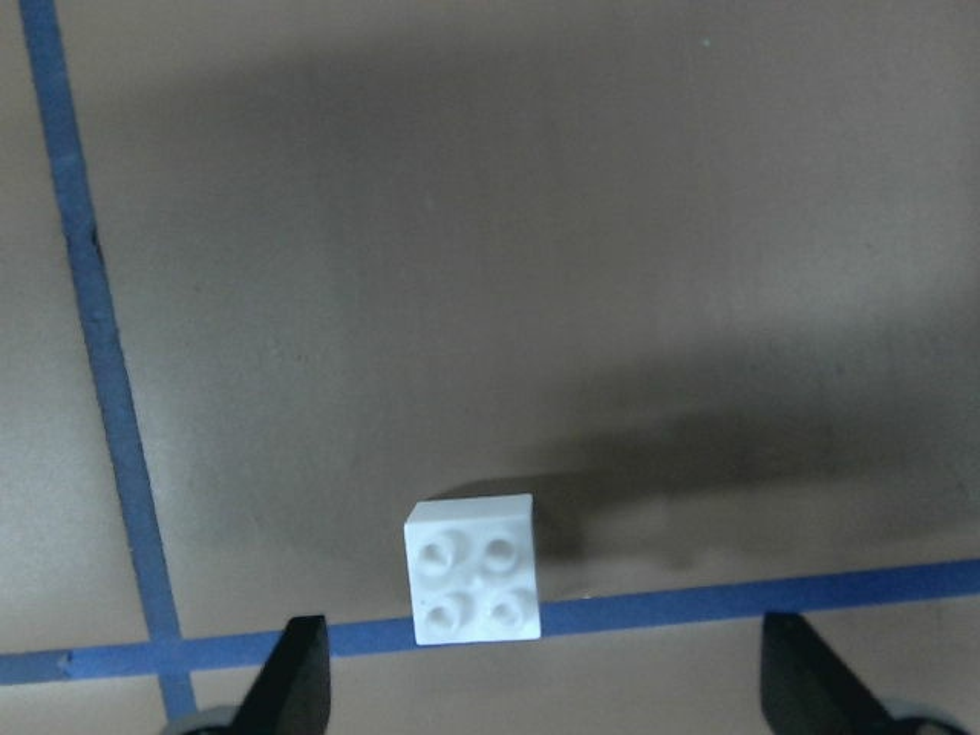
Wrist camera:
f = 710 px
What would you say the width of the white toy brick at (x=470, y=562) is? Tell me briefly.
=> Measured across, the white toy brick at (x=470, y=562) comes to 3.0 cm.
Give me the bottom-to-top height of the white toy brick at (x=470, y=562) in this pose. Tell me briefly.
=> As it sits, the white toy brick at (x=470, y=562) is 2.5 cm tall.
